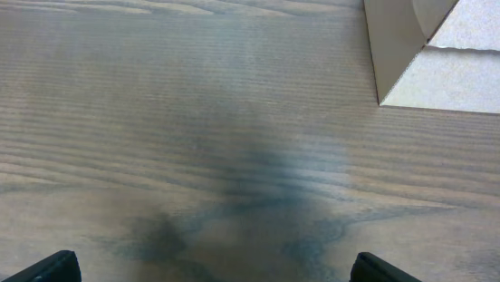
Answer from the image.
Along the camera's viewing axis, the box at x=434, y=36 is 0.164 metres out.
In its own frame, the gripper should go toward the box at x=434, y=36 by 0.125 metres right and 0.064 metres up.
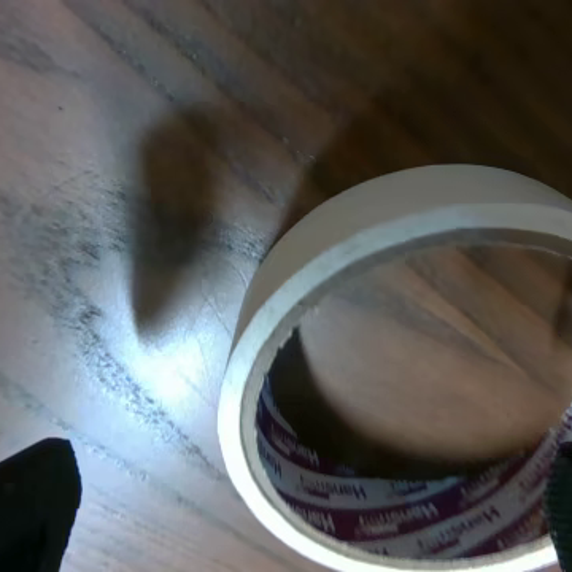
Along the camera's viewing axis, the white tape roll at x=456, y=523 is 0.121 metres out.
In its own frame, the gripper should go toward the white tape roll at x=456, y=523 by 0.036 metres right and 0.032 metres down.
